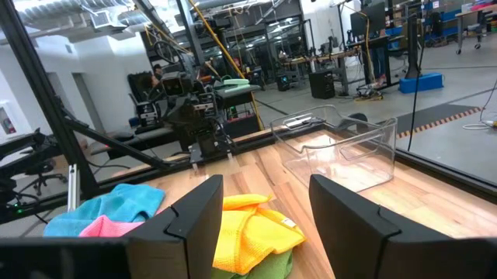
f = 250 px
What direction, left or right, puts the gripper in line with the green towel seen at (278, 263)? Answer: right
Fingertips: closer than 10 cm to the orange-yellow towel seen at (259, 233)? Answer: no
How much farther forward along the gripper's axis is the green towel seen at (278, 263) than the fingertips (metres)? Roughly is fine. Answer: 0.14
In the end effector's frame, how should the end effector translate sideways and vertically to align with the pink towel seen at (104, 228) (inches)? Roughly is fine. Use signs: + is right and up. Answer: -7, -5
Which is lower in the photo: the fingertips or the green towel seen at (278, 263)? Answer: the green towel seen at (278, 263)
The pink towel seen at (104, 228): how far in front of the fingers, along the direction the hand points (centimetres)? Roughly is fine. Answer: 13
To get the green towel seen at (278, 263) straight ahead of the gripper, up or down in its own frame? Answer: down
